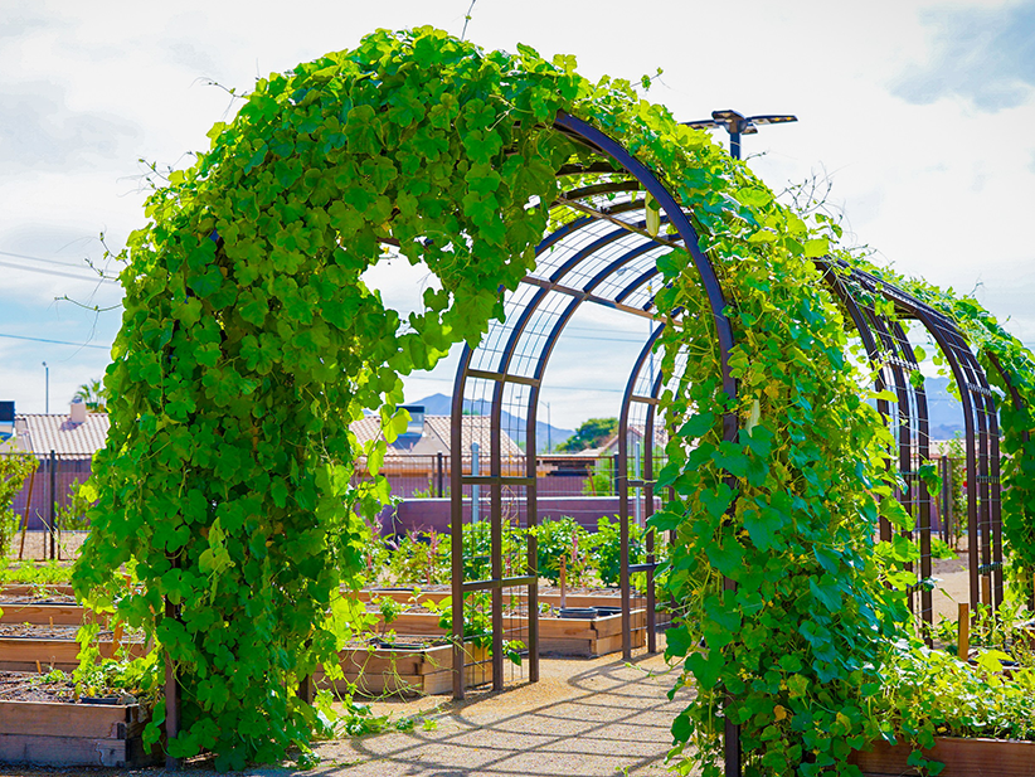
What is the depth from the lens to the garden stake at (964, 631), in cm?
521.9
